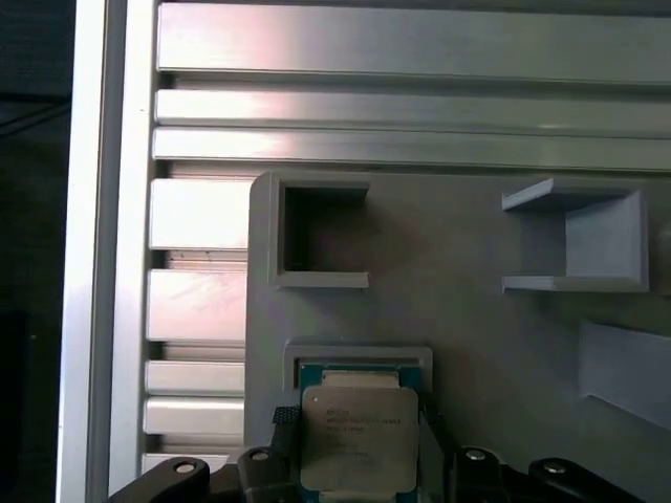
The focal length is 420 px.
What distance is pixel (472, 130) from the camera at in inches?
Approximately 7.3 in.
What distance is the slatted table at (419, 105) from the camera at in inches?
Approximately 7.3 in.
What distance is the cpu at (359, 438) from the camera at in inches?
Approximately 5.8 in.
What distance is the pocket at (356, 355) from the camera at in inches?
Approximately 6.5 in.
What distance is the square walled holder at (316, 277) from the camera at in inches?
Approximately 5.4 in.
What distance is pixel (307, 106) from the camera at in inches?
Approximately 7.3 in.
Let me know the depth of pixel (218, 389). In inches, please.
Around 7.1 in.
